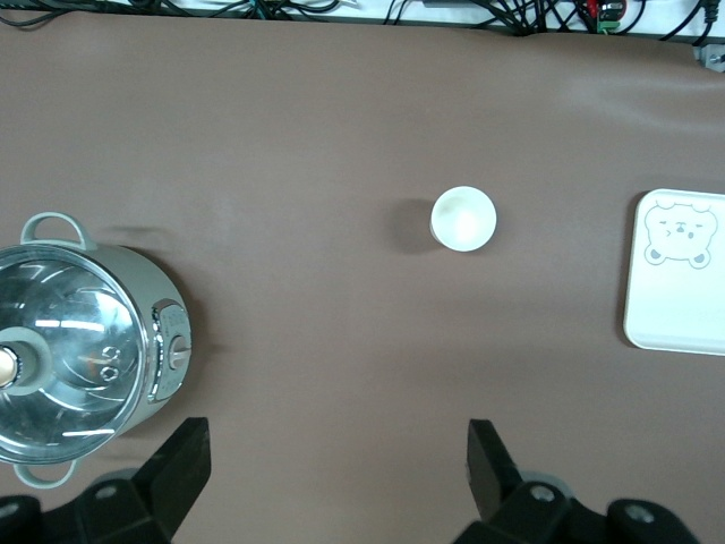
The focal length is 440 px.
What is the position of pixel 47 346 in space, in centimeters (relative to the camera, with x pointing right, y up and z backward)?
(-36.4, -7.9, -49.6)

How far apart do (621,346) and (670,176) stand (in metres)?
0.246

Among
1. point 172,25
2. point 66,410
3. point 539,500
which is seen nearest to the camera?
point 539,500

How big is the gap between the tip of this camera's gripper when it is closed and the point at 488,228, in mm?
419

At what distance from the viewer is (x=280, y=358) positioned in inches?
23.91

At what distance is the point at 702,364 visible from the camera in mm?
612

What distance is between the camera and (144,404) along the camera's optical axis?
0.494 meters

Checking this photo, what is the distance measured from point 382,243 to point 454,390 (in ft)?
0.748

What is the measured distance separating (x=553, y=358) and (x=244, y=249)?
1.493 ft

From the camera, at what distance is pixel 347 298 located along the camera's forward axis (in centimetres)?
60.7

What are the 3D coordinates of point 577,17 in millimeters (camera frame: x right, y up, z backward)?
(293, 360, -604)

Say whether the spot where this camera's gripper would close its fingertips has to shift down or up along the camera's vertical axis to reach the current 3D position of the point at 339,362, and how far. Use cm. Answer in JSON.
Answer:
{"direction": "down", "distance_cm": 5.6}

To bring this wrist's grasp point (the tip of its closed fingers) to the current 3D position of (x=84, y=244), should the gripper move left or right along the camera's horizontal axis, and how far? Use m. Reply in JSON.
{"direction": "left", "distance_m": 0.301}

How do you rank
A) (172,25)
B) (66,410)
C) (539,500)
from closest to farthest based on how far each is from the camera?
(539,500)
(66,410)
(172,25)

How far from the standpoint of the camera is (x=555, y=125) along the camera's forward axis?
604mm

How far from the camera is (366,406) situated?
610mm

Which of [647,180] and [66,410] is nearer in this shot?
[66,410]

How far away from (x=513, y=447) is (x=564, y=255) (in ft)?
0.908

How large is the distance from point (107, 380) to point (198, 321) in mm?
132

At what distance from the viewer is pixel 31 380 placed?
1.586 ft

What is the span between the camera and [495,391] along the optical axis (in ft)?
2.003

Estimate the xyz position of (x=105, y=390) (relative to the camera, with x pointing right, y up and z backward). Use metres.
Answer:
(-0.334, -0.146, -0.560)

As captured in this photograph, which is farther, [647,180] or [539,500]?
[647,180]

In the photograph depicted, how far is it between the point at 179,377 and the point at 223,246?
0.182 metres

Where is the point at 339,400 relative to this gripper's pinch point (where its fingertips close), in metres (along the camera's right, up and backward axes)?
(-0.027, -0.109, -0.445)

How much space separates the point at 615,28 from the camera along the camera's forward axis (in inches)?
23.81
